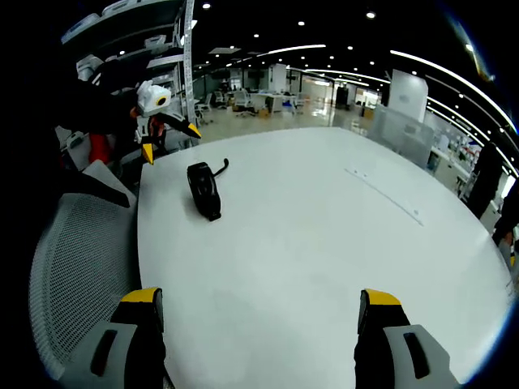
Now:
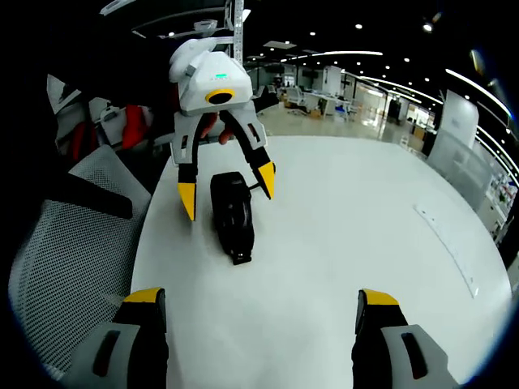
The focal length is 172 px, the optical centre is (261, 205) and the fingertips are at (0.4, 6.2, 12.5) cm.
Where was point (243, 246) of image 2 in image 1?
[214, 207]
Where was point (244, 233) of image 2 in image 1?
[213, 198]
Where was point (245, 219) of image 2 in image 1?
[212, 188]
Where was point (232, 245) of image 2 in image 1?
[207, 208]
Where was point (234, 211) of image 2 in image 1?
[205, 183]
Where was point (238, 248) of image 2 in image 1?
[211, 209]
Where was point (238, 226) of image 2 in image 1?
[209, 193]
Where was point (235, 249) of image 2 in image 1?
[209, 210]
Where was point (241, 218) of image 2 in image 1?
[210, 187]
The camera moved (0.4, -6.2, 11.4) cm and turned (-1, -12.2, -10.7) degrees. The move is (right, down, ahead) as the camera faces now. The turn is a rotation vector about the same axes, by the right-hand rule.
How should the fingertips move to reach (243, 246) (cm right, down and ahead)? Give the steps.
Same point in image 1: (214, 207)
Lens distortion: small
Without the rotation = (214, 207) rotated by (1, 12.2, 10.7) degrees = (252, 199)
Parallax in y = 199 - 246 = -47 px
Pixels from centre = 199 - 205 = -6 px
Depth = (focal length * move down - pixels from centre * move ahead) / parallax = (172 * (-6.2) - (-6) * 11.4) / (-47) = (-1066.4 - (-68.4)) / (-47) = -998 / (-47) = 21.2 cm
Right of the camera = (x - centre x) * depth / focal length = (243 - 261) * 21.2 / 172 = -2.2 cm
Down from the camera = (y - centre y) * depth / focal length = (246 - 205) * 21.2 / 172 = 5.1 cm
Offset = (right, down, depth) - fingertips = (-2.2, 5.1, 21.2) - (0.4, 6.2, 12.5) = (-2.6, -1.1, 8.7) cm
Would the fingertips close on that exact spot? no
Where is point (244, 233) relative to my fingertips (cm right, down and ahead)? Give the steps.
Same point in image 1: (213, 198)
Lens distortion: small
Without the rotation = (213, 198) rotated by (1, 12.2, 10.7) degrees = (253, 190)
Parallax in y = 190 - 233 = -43 px
Pixels from centre = 190 - 205 = -15 px
Depth = (focal length * move down - pixels from centre * move ahead) / parallax = (172 * (-6.2) - (-15) * 11.4) / (-43) = (-1066.4 - (-171)) / (-43) = -895.4 / (-43) = 20.8 cm
Right of the camera = (x - centre x) * depth / focal length = (244 - 261) * 20.8 / 172 = -2.1 cm
Down from the camera = (y - centre y) * depth / focal length = (233 - 205) * 20.8 / 172 = 3.4 cm
Offset = (right, down, depth) - fingertips = (-2.1, 3.4, 20.8) - (0.4, 6.2, 12.5) = (-2.5, -2.8, 8.3) cm
Would the fingertips close on that exact spot? no
